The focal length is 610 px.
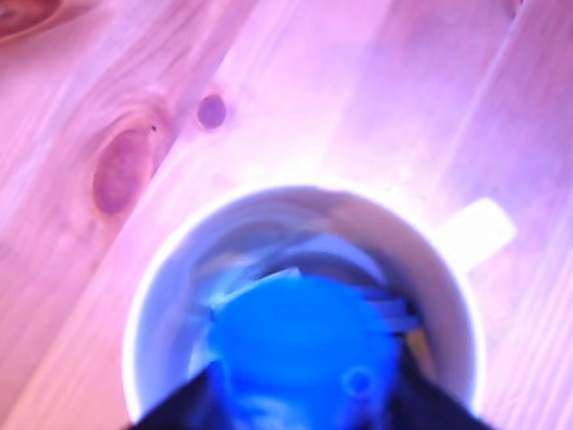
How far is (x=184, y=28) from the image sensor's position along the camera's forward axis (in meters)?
0.240

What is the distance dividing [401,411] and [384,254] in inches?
2.50

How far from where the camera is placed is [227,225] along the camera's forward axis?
15.5cm

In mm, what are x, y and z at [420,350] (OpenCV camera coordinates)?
(36, 37, 163)

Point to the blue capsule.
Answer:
(302,358)

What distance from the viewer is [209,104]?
0.763ft

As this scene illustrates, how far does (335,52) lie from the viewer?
238mm

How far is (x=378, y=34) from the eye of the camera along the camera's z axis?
240 mm

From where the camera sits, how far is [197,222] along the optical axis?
0.144 meters

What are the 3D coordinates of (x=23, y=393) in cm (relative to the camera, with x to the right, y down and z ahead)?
(-9.1, 6.2, 20.7)

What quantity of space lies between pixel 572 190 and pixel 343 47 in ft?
0.329

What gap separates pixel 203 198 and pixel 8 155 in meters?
0.075

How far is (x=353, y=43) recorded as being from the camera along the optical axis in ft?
0.784

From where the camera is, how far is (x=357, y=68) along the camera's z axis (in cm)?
23.7

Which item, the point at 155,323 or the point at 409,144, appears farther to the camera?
the point at 409,144

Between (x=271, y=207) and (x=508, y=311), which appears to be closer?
(x=271, y=207)

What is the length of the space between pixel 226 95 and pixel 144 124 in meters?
0.033
